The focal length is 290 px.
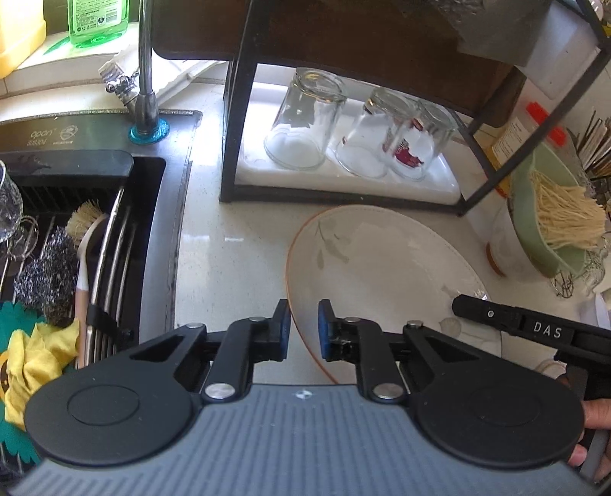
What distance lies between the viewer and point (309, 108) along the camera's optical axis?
24.1 cm

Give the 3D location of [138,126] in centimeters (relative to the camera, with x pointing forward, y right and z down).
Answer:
(23.3, -16.5, -11.2)

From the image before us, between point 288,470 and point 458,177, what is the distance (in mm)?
433

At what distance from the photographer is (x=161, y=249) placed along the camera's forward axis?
19.7 centimetres

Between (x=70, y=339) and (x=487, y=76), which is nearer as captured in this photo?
(x=70, y=339)

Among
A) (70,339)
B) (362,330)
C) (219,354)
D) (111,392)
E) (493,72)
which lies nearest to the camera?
(111,392)

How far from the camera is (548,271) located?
235mm

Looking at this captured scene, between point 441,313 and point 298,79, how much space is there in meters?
0.232

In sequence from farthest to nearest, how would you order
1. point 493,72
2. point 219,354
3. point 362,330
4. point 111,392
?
1. point 493,72
2. point 362,330
3. point 219,354
4. point 111,392

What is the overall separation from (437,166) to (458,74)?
13.3 cm

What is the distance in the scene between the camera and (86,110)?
23.4 cm

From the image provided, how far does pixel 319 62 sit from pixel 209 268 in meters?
0.195

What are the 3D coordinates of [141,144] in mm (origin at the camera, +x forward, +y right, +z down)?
(236, -161, -93)

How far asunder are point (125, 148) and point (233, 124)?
147mm

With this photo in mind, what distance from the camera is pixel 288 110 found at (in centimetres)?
24.1

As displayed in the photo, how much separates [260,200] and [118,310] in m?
0.163

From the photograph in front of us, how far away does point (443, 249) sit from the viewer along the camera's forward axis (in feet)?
0.749

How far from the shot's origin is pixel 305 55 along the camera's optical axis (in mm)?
207

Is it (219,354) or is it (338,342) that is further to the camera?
(338,342)

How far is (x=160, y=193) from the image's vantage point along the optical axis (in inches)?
8.62

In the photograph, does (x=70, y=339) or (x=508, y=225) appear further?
(x=508, y=225)

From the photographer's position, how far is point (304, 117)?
0.821ft

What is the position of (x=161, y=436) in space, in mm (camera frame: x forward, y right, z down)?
(41, -28, 38)
